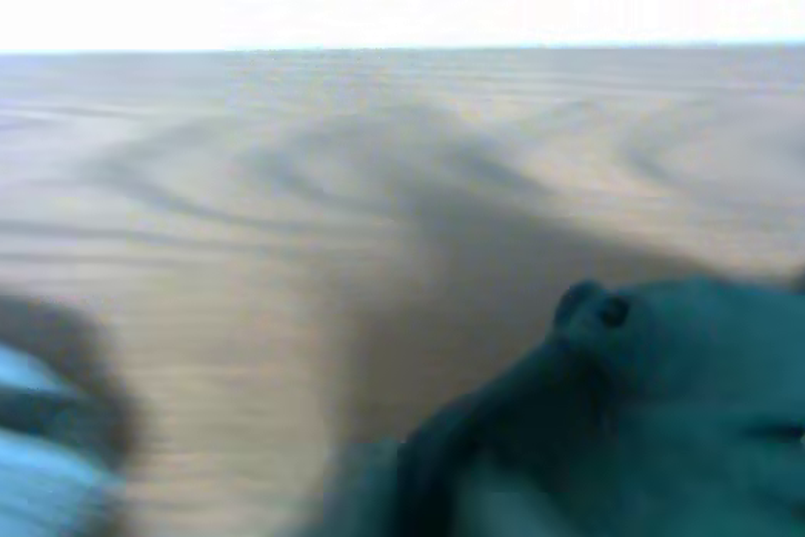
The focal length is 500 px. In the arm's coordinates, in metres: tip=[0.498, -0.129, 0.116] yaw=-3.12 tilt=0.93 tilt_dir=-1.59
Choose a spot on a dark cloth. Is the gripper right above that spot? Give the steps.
Dark cloth: at (699, 416)
Spot straight below the gripper: (404, 494)
Error right in the picture ≈ 0.132 m
Error up in the picture ≈ 0.033 m
Picture right, in the arm's axes = (cos(yaw), sin(yaw)) = (cos(-3.12), sin(-3.12)) = (-1.000, -0.022)
Picture up, in the arm's axes = (-sin(yaw), cos(yaw)) = (0.022, -1.000)
Move = error right × picture right + error up × picture up = 0.132 × (-1.000, -0.022) + 0.033 × (0.022, -1.000) = (-0.131, -0.036) m
Target = tip + move = (0.498, -0.129) + (-0.131, -0.036) = (0.367, -0.165) m
Distance to move = √((-0.131)² + (-0.036)²) = 0.136 m
Lined up (within 0.02 m)? 0.136 ≥ 0.02, so no
